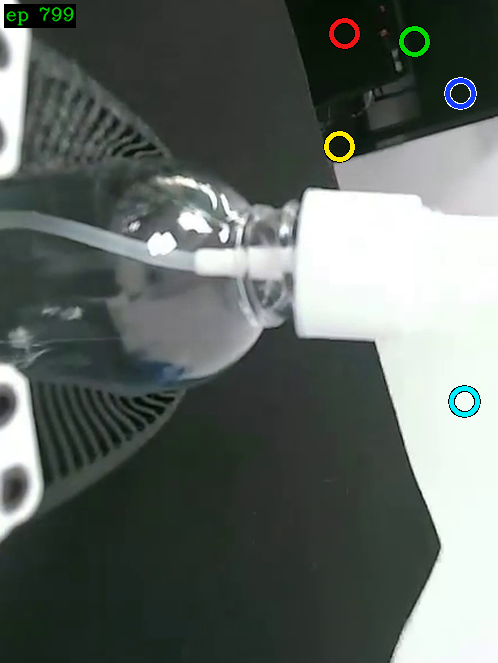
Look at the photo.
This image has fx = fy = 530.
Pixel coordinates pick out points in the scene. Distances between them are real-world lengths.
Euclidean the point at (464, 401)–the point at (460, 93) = 0.99 m.
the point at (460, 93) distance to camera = 1.27 m.
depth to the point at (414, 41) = 1.28 m.
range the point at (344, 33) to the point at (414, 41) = 0.18 m.
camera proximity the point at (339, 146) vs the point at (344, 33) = The point at (344, 33).
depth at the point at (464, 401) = 0.60 m.
